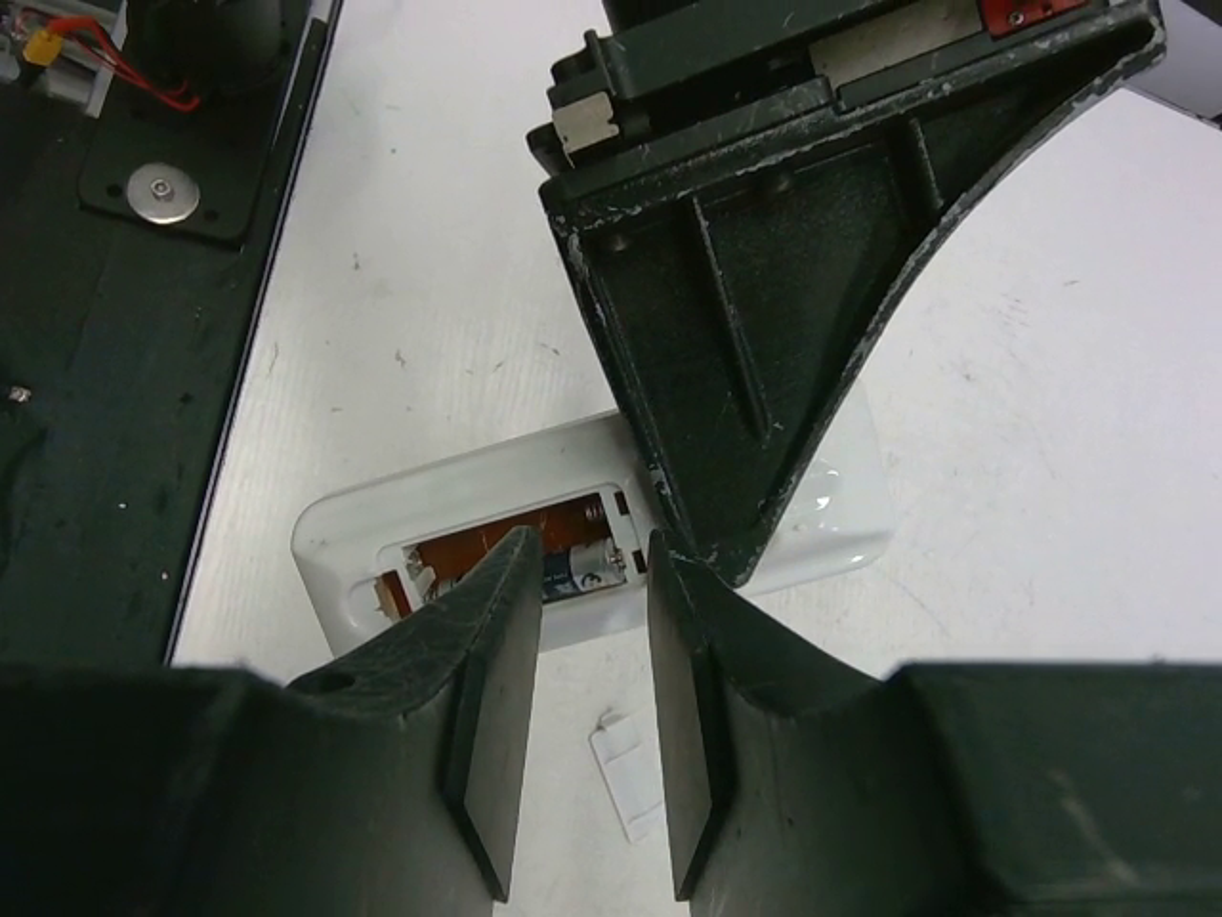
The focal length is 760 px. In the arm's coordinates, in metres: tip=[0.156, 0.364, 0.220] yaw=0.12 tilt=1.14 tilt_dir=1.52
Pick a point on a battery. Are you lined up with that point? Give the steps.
Battery: at (587, 568)
Where the gripper would land if lowered straight down: (572, 557)
Gap right in the image ≈ 0.003 m
Gap up in the image ≈ -0.002 m
Image right, in the arm's axes = (cos(yaw), sin(yaw)) = (cos(0.12), sin(0.12)) = (0.993, 0.120)
Image up, in the arm's axes = (-sin(yaw), cos(yaw)) = (-0.120, 0.993)
Move = gap right × image right + gap up × image up = 0.003 × (0.993, 0.120) + (-0.002) × (-0.120, 0.993) = (0.003, -0.002) m
Goal = tip + move = (0.156, 0.364) + (0.003, -0.002) = (0.159, 0.362) m
Distance to move = √(0.003² + (-0.002)²) = 0.004 m
Lined up (within 0.02 m)? 0.004 < 0.02, so yes
